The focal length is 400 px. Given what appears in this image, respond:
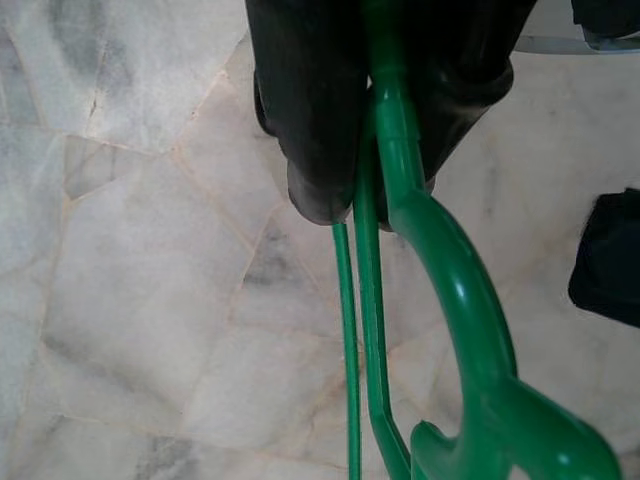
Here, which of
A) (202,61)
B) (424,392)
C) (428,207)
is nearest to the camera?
(428,207)

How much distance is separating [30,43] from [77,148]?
0.162 metres

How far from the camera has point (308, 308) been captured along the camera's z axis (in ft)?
2.207

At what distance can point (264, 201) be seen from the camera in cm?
63.9

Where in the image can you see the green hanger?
(440, 259)

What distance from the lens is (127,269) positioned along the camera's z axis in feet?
2.091

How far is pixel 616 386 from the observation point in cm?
82.7

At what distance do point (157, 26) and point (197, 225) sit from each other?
30.4 cm

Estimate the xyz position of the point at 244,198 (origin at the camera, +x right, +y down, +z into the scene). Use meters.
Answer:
(-0.122, -0.078, 0.635)

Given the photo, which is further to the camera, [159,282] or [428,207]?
[159,282]

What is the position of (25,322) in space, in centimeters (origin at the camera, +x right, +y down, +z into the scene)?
(-48.2, 12.4, 63.6)

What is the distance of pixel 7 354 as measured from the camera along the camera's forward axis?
25.17 inches

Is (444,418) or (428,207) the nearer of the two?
(428,207)

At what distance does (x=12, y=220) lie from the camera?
2.003ft

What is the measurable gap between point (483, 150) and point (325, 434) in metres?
0.575

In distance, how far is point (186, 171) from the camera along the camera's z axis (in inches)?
24.36

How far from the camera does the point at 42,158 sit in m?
0.600

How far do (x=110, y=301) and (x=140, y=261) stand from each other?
0.280ft
